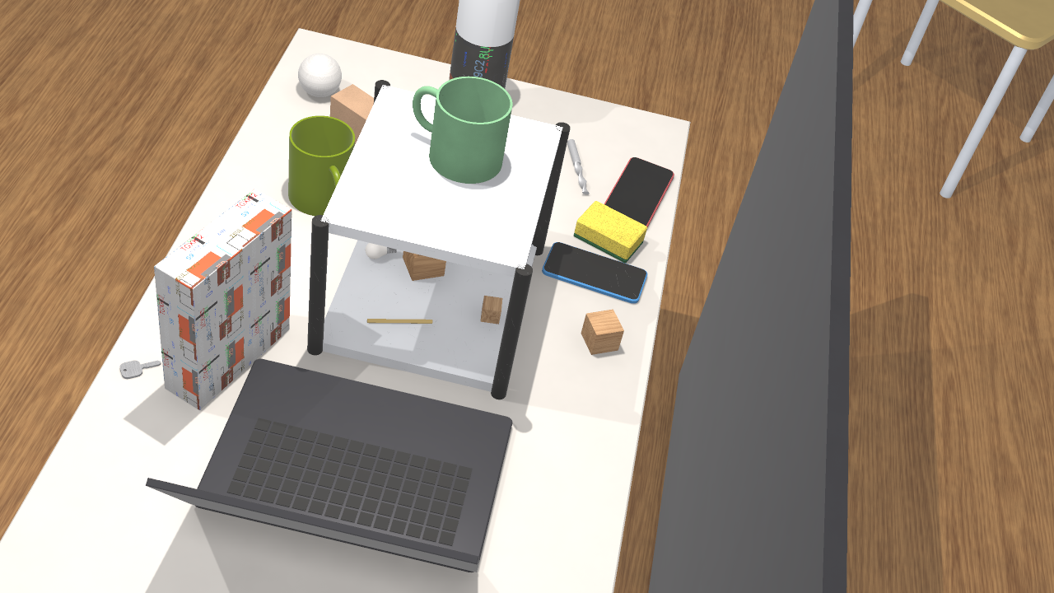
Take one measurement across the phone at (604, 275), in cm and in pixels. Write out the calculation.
Real size ≈ 14.0 cm
Endpoints: (547, 257), (642, 288)
Size in the image = √((642 - 547)² + (288 - 257)²) = 100 px
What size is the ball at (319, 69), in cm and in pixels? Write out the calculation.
Real size ≈ 6.4 cm
Endpoints: (319, 53), (319, 96)
Size in the image = 96 - 53 = 43 px
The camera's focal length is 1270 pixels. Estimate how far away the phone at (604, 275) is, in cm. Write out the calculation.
Depth = focal length × real size / size in the image = 1270 × 14.0 / 100 = 177.8 cm
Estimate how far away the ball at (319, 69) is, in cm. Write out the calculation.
Depth = focal length × real size / size in the image = 1270 × 6.4 / 43 = 189.0 cm
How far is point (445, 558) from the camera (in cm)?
126.5
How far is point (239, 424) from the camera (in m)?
1.505
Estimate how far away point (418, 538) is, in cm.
143.3
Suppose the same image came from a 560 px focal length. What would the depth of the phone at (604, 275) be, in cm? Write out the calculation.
Depth = focal length × real size / size in the image = 560 × 14.0 / 100 = 78.4 cm
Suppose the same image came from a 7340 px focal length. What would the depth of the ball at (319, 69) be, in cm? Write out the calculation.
Depth = focal length × real size / size in the image = 7340 × 6.4 / 43 = 1092.5 cm
